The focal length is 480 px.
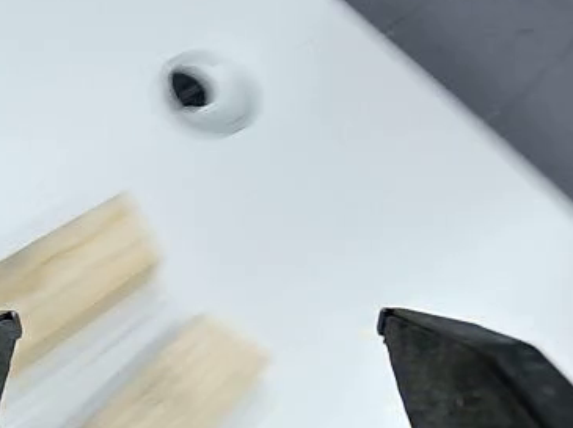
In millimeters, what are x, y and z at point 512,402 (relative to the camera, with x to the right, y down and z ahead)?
(29, 24, 64)

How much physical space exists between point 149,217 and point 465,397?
162 mm

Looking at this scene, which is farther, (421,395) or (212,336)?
(212,336)

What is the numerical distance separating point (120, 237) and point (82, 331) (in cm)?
4.0

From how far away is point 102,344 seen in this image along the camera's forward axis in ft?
0.560

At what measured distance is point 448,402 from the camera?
0.079 meters

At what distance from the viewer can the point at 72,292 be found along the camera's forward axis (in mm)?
158

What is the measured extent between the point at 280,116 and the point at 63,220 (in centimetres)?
13.0

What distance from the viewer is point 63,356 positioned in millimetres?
163

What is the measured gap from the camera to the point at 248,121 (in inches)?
10.20

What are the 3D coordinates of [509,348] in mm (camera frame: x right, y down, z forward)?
(32, 20, 73)

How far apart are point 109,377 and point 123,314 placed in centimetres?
2.6

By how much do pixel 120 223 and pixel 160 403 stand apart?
2.79 inches

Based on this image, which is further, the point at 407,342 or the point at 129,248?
the point at 129,248

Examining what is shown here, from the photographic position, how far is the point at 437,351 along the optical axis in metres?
0.084

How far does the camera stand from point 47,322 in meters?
0.151

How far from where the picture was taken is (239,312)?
19.9 centimetres

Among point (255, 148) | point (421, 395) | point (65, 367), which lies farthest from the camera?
point (255, 148)

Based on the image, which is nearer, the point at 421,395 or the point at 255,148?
the point at 421,395

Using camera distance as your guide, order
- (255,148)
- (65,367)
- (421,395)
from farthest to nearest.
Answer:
(255,148), (65,367), (421,395)

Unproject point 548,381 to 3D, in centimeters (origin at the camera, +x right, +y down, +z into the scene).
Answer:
(3.4, 2.3, 6.8)

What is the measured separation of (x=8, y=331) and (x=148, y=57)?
199mm

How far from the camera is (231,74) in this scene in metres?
0.272
